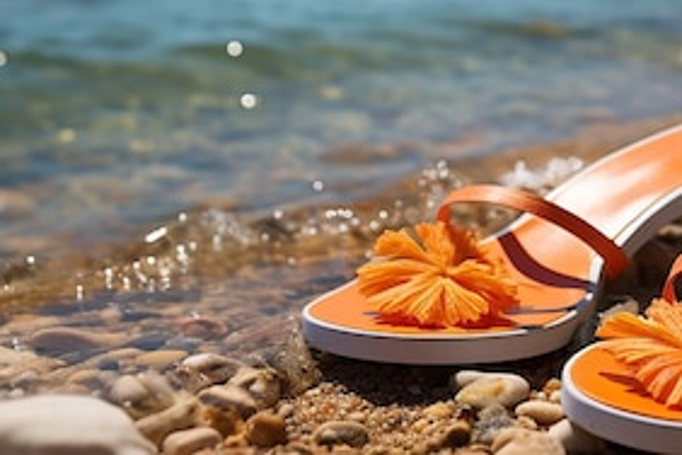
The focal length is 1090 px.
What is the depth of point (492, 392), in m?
0.382
